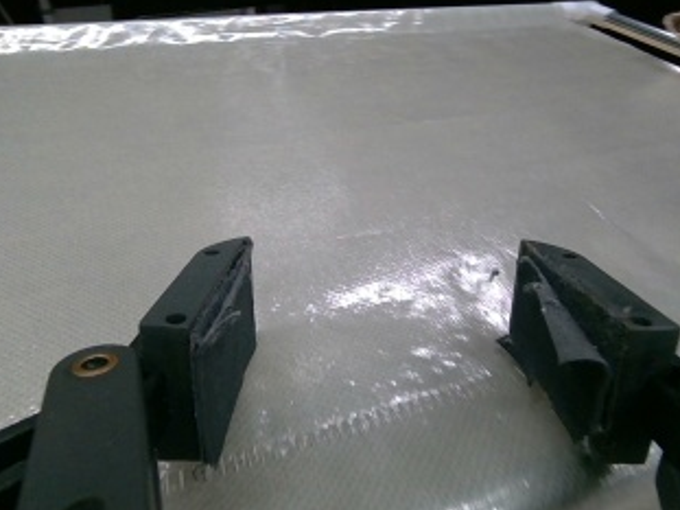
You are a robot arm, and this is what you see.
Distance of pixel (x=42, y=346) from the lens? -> Its depth is about 12.5 cm.
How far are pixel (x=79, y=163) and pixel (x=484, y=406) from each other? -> That's roughly 19.7 cm.
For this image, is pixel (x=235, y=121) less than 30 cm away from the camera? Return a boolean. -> True
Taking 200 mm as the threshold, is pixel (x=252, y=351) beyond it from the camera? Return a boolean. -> False
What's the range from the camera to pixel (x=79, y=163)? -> I'd estimate 21.3 cm.
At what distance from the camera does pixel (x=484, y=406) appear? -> 11.0 cm or so.
